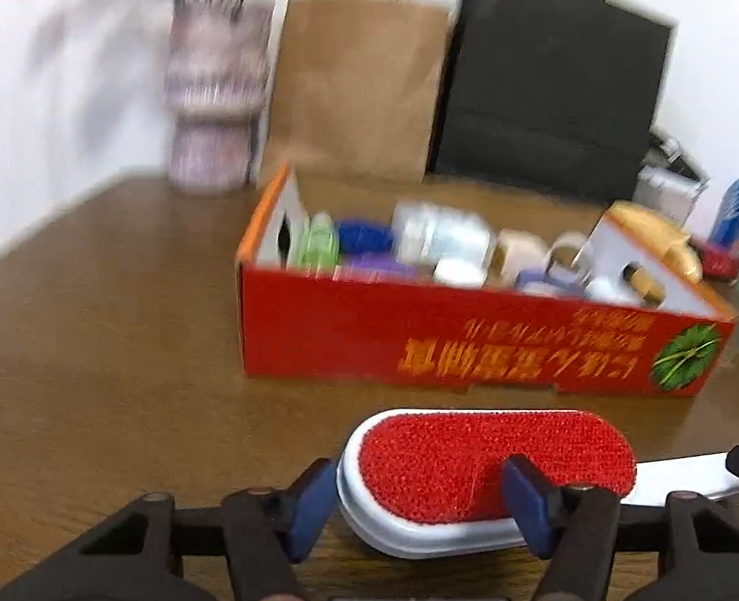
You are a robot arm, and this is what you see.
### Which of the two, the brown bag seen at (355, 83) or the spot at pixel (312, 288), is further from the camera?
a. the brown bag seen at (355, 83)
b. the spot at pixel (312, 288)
a.

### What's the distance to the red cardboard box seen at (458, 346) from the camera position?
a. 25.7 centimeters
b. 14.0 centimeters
a.

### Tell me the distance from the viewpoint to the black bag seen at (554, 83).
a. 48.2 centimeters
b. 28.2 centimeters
a.

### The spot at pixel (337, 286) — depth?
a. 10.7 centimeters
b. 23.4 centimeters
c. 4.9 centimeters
b.

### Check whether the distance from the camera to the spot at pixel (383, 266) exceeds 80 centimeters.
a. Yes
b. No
b.

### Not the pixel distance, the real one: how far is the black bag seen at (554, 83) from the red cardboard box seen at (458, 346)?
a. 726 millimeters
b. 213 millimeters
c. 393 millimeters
c.

